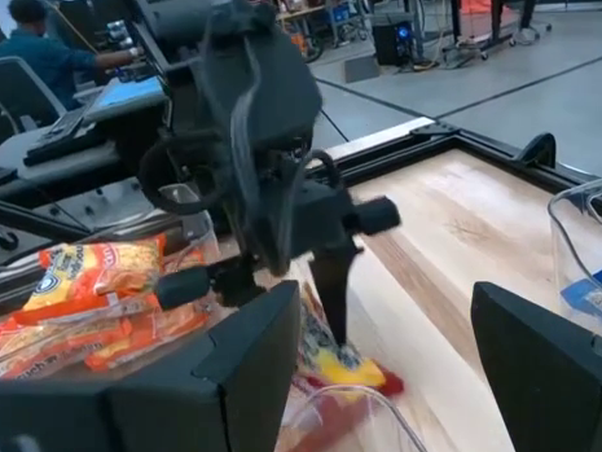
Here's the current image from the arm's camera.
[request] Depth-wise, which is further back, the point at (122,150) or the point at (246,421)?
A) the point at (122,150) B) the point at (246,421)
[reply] A) the point at (122,150)
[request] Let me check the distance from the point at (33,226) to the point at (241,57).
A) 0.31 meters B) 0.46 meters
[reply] B) 0.46 meters
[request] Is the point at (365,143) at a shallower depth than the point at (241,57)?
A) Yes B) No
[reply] B) No
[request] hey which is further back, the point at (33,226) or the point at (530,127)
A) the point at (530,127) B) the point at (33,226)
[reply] A) the point at (530,127)
